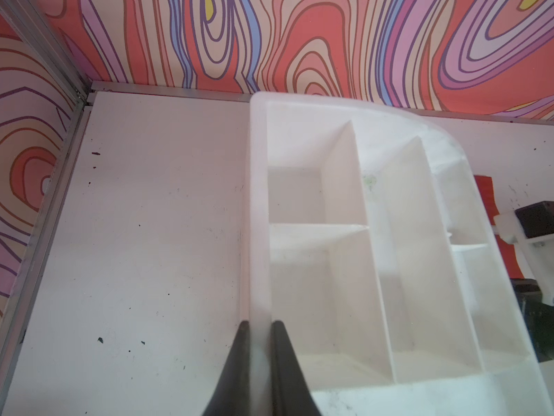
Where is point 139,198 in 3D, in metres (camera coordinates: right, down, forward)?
(-0.225, -0.015, 0.360)

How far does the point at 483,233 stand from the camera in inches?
7.30

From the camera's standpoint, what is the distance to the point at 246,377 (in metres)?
0.068

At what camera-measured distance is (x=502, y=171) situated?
50.5 cm

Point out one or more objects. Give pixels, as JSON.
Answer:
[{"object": "white organizer", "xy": [321, 215]}]

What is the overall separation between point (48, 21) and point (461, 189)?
59.0 centimetres

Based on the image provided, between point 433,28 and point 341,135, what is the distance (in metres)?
0.377

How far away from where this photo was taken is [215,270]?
1.130 feet

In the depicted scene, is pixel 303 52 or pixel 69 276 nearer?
pixel 69 276

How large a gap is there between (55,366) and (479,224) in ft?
1.559

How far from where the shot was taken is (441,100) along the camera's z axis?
536 millimetres

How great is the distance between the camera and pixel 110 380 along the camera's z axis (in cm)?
28.0

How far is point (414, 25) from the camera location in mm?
394

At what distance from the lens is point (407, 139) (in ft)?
0.634

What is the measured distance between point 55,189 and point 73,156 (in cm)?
6.0

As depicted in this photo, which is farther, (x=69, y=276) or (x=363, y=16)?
(x=363, y=16)

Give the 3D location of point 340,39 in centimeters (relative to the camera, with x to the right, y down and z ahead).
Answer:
(10.7, -27.2, 40.4)

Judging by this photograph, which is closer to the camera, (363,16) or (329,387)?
(329,387)
